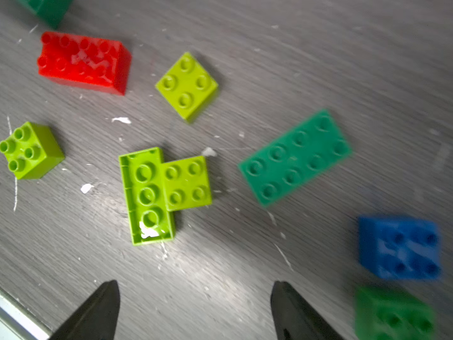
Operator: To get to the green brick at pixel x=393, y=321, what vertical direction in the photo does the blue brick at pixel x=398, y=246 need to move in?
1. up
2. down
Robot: 2
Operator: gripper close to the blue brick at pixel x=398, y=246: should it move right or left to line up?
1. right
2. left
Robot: 1
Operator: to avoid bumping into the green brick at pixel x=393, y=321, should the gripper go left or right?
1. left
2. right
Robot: 1
